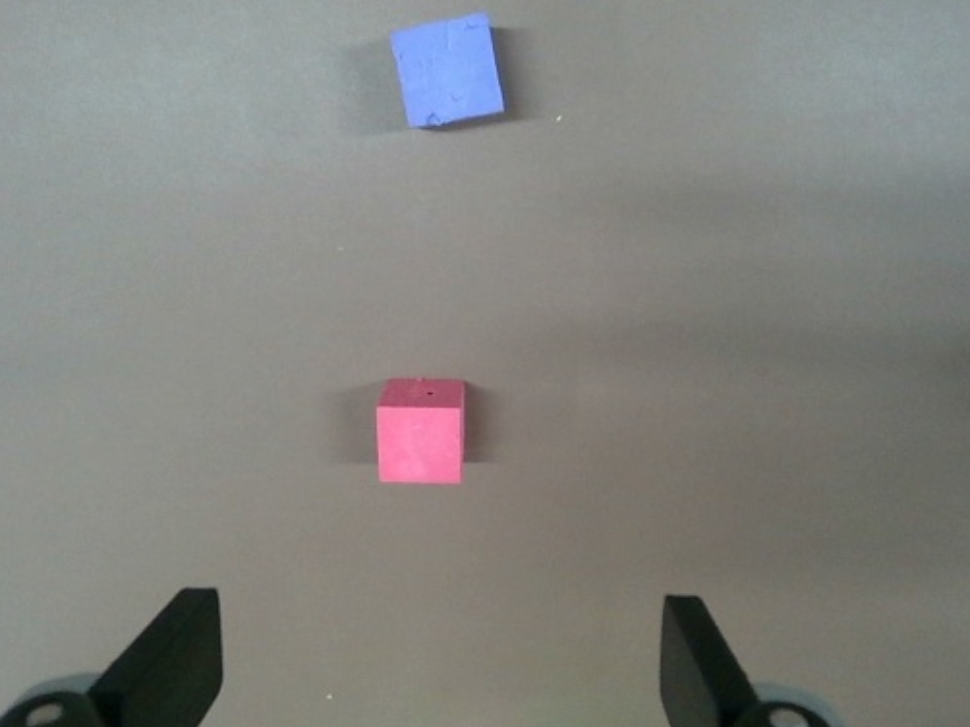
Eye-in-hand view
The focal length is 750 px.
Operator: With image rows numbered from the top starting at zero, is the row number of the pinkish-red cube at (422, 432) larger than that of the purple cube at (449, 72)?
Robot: Yes.
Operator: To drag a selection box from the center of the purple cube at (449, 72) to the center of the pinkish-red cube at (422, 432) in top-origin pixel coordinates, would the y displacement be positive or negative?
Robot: Positive.
